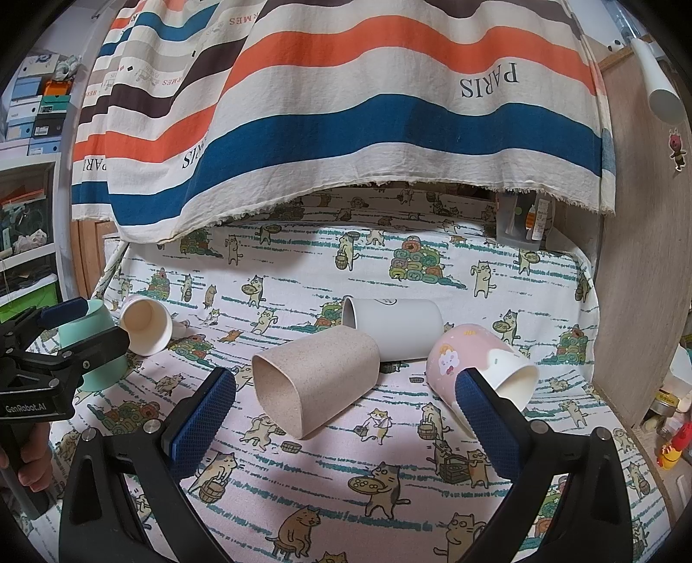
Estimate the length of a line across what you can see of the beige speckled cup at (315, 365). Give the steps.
True size ≈ 7.3 cm
Endpoints: (305, 336), (333, 417)
Size in pixels = sqrt((333 - 305)^2 + (417 - 336)^2) = 86 px
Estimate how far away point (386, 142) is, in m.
0.264
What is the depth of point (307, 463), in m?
0.174
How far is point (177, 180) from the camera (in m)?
0.371
